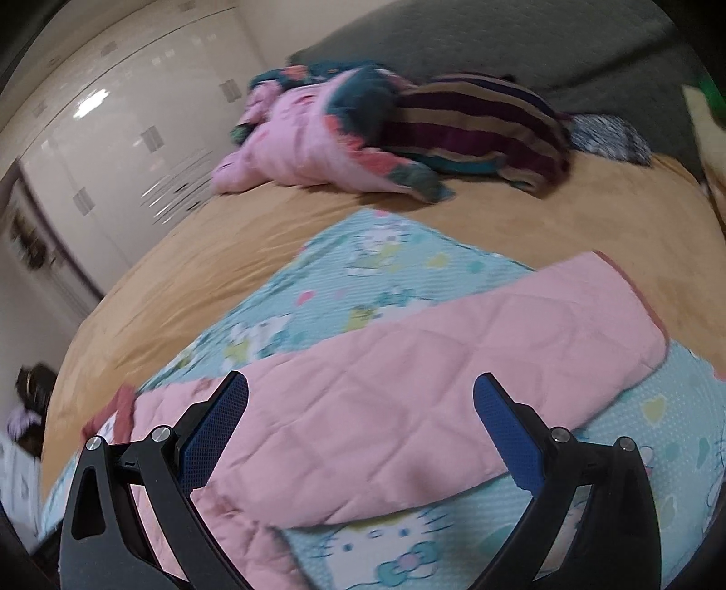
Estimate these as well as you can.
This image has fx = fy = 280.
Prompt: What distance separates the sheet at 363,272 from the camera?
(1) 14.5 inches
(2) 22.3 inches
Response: 1

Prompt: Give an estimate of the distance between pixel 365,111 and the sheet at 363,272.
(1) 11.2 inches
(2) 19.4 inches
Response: 1

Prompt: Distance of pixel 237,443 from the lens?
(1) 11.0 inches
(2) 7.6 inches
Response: 2

